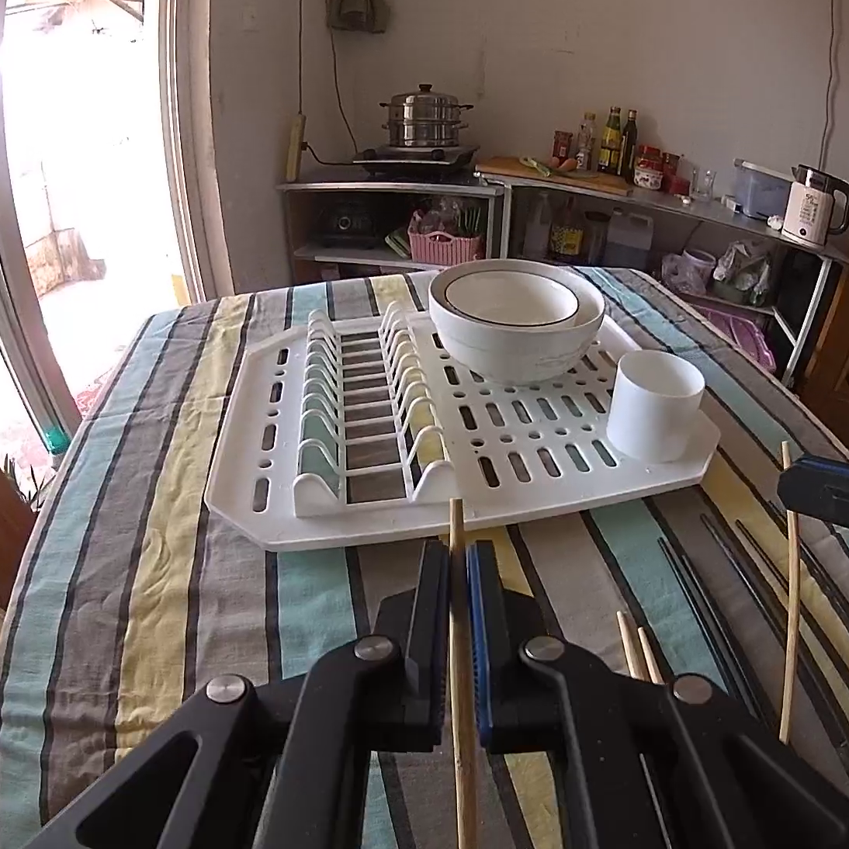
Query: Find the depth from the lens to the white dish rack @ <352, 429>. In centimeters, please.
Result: 37.1cm.
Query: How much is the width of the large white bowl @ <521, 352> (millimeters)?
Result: 138mm.
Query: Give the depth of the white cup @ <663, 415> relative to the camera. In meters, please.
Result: 0.315m.
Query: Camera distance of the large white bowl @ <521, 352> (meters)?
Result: 0.364m.
